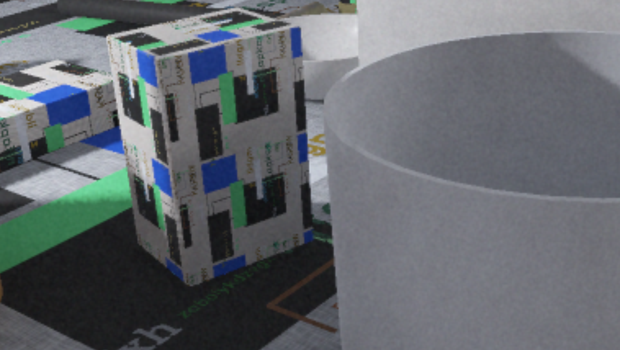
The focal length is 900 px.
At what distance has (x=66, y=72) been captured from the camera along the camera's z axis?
0.720 metres

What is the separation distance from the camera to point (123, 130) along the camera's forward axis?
0.488m

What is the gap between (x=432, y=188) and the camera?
0.997ft

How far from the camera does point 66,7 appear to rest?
104.6 centimetres

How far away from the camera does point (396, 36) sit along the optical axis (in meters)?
0.552

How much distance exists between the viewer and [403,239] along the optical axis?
32.2 centimetres

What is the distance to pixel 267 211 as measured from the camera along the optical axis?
19.16 inches

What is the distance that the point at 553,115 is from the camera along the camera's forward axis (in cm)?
47.4
